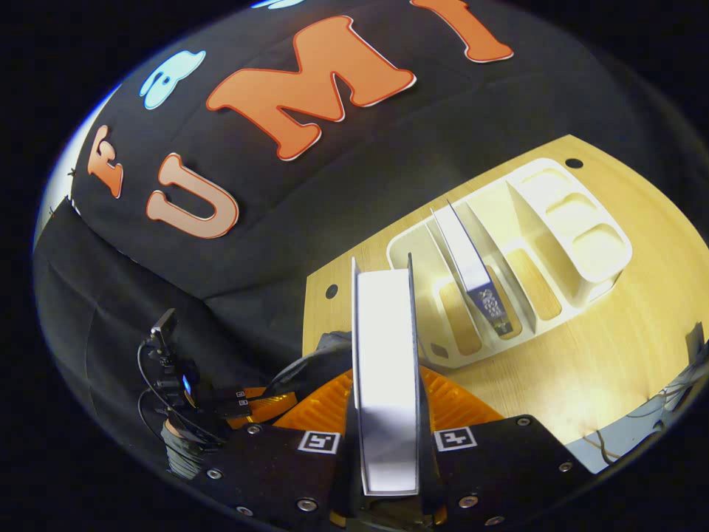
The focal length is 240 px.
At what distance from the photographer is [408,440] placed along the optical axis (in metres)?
0.091

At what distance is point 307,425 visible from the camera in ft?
0.251

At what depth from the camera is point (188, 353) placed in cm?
71.5

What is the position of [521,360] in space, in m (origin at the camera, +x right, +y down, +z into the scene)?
(0.278, 0.181, 0.294)

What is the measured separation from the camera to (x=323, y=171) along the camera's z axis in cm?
52.5

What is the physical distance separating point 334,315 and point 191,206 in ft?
1.849

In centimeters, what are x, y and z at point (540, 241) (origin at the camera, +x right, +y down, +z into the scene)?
(31.7, -5.1, 31.3)

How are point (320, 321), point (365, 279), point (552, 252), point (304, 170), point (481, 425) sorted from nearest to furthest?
point (481, 425), point (365, 279), point (552, 252), point (304, 170), point (320, 321)

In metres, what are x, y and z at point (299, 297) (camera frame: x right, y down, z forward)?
(-0.231, 0.146, 0.959)

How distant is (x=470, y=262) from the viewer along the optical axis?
22.8cm

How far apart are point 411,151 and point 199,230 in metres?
0.654

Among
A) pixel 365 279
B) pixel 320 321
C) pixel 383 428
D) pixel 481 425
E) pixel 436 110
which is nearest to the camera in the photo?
pixel 481 425

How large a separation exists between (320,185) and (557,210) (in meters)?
0.516

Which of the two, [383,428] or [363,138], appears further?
[363,138]

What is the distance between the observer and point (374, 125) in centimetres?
42.6

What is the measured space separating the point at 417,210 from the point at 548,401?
2.152 ft

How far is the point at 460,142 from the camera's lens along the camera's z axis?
0.473 m

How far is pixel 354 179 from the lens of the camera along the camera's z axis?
563mm

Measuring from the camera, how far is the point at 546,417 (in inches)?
7.97

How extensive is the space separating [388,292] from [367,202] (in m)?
0.543

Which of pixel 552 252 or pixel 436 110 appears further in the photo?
pixel 436 110

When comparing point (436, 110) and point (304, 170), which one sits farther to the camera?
point (304, 170)

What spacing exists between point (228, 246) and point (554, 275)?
34.21 inches
